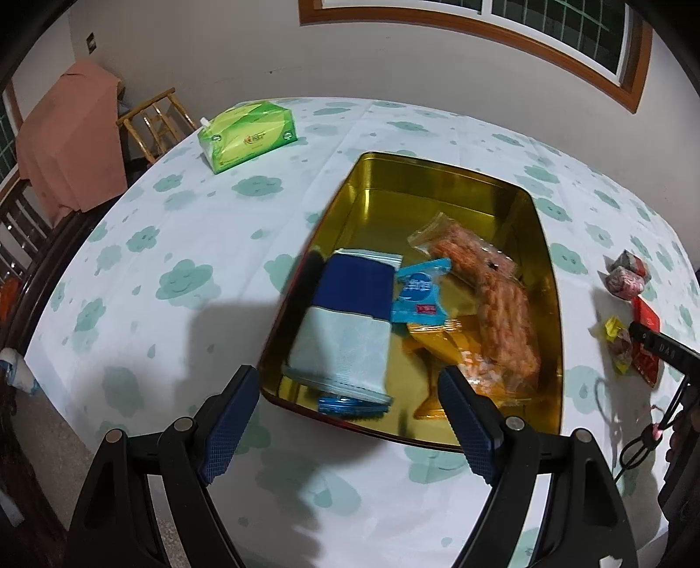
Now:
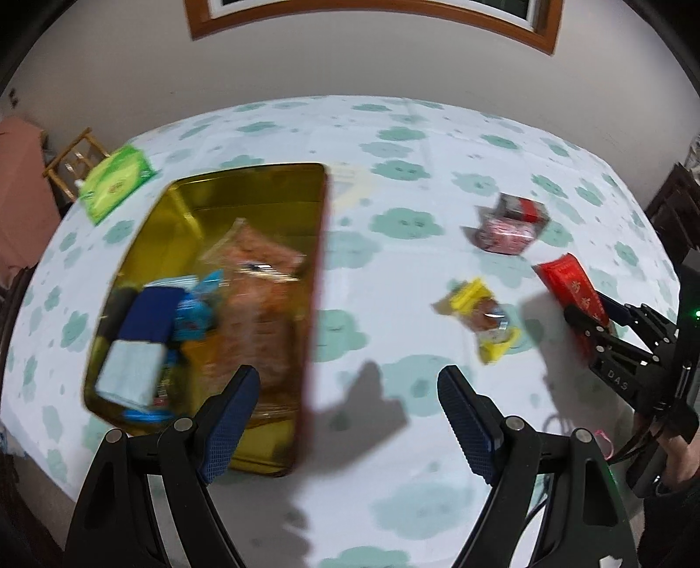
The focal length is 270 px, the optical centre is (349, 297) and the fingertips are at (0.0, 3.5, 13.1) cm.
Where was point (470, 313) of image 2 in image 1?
[613, 340]
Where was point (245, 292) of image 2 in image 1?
[502, 288]
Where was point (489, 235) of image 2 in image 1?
[619, 282]
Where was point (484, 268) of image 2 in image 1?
[614, 307]
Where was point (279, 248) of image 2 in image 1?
[492, 251]
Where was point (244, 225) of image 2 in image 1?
[450, 220]
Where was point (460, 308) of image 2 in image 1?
[610, 334]
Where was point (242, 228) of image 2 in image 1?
[449, 222]
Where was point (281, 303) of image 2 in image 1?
[525, 304]
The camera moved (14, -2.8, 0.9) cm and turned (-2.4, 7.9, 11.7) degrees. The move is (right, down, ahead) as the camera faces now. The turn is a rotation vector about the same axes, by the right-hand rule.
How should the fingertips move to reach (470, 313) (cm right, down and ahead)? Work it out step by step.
Match in image 1: (613, 340)
Lens distortion: too large to triangulate
Depth by eye: about 18.3 cm
Right of the camera: about 8.9 cm
Down from the camera: about 1.2 cm
From the fingertips = (right, down, depth) - fingertips = (8.9, 1.2, 18.3) - (0.0, 3.5, 13.1) = (8.9, -2.3, 5.2) cm
Between the fingers? no
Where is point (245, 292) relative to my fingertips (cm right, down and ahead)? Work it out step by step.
Match in image 1: (502, 288)
Lens distortion: too large to triangulate
Depth by eye: about 16.1 cm
Right of the camera: about -6.5 cm
Down from the camera: about -0.3 cm
From the fingertips = (right, down, depth) - fingertips = (-6.5, -0.3, 16.1) - (0.0, 3.5, 13.1) = (-6.5, -3.8, 3.0) cm
Between the fingers? no
